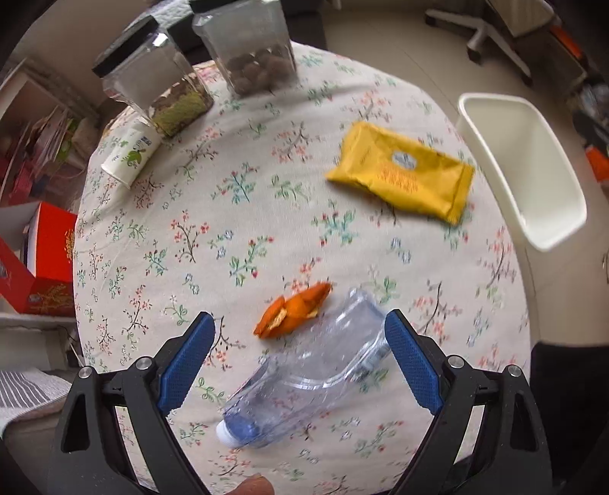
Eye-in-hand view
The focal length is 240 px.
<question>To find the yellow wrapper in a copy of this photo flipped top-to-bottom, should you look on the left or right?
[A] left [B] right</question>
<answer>[B]</answer>
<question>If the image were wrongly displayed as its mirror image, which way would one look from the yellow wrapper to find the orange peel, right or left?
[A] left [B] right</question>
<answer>[B]</answer>
